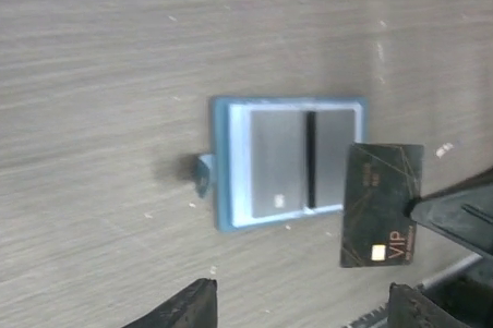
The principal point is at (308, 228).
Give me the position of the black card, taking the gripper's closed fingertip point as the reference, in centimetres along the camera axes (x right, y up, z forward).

(4.9, 3.2, 16.0)

